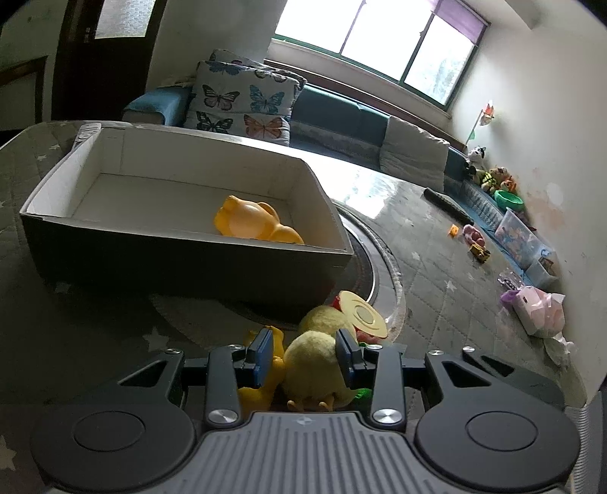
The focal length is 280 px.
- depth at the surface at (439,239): 504 millimeters
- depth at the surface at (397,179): 691 millimeters
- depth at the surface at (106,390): 61 millimeters
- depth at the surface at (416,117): 2233 millimeters
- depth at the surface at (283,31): 1857 millimeters
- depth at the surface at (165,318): 202 millimeters
